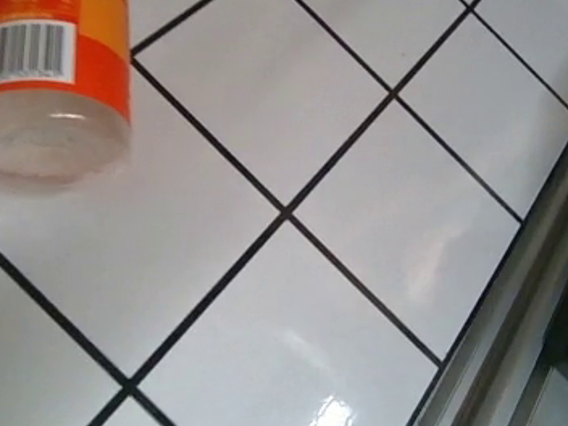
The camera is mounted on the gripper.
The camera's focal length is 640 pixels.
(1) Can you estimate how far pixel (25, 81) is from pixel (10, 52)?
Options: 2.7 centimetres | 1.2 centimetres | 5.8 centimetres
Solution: 1.2 centimetres
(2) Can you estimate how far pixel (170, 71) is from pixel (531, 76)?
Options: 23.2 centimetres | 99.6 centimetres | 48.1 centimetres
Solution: 23.2 centimetres
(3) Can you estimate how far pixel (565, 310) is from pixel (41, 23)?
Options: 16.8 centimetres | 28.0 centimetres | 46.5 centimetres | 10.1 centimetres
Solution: 28.0 centimetres
